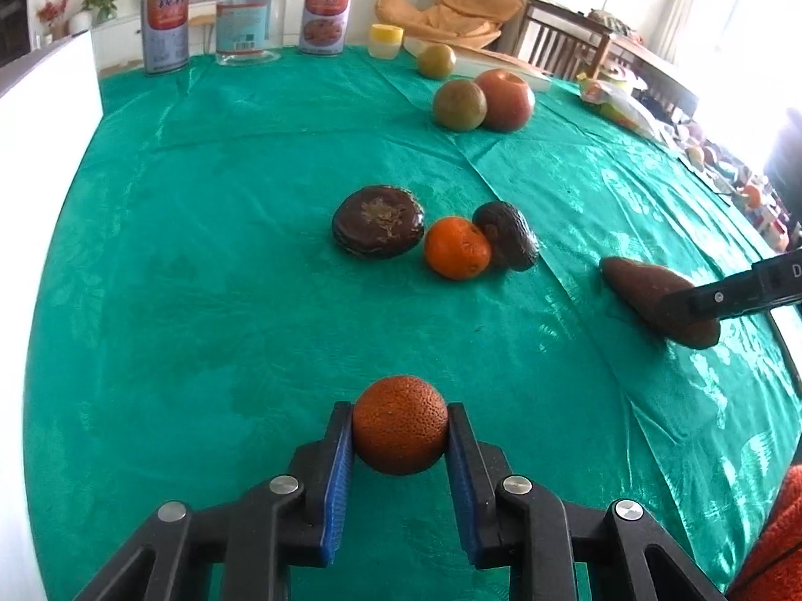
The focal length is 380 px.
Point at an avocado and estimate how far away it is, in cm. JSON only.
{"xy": [508, 234], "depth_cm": 17.7}
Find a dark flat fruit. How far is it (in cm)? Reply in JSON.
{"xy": [378, 222], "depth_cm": 17.4}
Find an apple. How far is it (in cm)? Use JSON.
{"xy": [505, 92], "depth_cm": 29.3}
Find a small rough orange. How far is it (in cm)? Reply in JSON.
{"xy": [400, 424], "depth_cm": 10.3}
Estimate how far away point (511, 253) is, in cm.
18.1
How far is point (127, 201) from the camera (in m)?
0.184
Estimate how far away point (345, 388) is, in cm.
14.3
